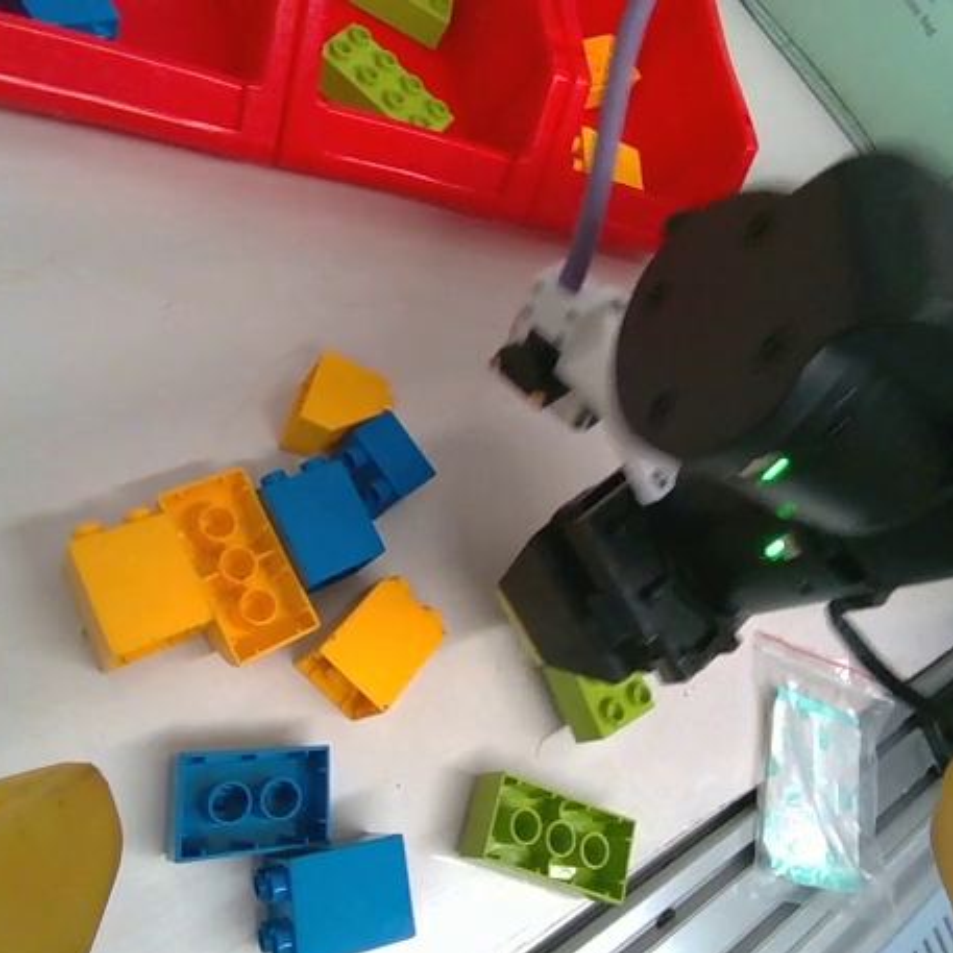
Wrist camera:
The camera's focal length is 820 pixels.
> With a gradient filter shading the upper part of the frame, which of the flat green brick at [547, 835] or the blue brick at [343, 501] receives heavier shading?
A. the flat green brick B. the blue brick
B
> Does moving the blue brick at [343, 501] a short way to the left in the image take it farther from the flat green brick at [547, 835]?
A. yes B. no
A
